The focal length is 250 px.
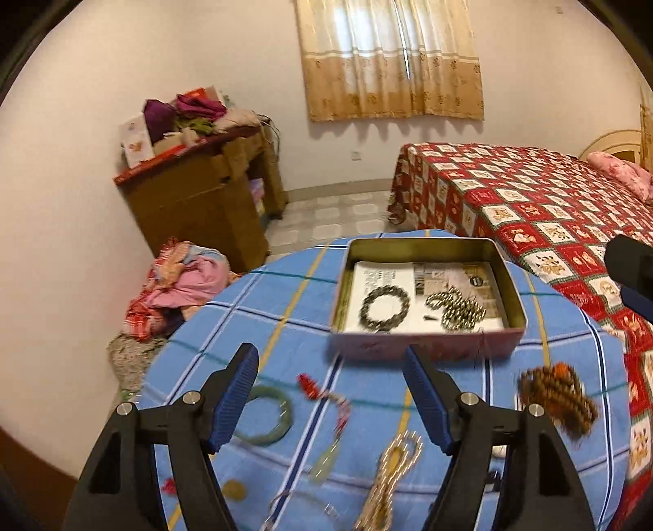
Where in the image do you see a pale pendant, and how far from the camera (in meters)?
(325, 464), 0.171 meters

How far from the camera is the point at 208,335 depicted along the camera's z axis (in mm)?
292

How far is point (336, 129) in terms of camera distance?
1791mm

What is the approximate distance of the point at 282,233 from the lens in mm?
1773

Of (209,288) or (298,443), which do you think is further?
(209,288)

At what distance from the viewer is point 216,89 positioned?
1302 millimetres

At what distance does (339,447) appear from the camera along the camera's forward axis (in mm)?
183

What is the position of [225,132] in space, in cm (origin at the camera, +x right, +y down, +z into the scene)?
(-57.7, -82.8, 112.6)

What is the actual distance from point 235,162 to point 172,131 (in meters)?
0.487

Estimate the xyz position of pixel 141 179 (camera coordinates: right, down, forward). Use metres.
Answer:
(-0.889, -0.483, 0.872)

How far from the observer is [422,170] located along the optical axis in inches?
35.46

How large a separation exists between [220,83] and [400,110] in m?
1.489

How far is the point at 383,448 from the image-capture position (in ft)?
0.576

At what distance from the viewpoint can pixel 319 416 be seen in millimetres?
208

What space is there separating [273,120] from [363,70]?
0.836 meters

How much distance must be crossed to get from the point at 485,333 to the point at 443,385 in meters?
0.149

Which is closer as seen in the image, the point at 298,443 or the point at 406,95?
the point at 298,443

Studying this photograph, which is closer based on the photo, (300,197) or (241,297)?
(241,297)
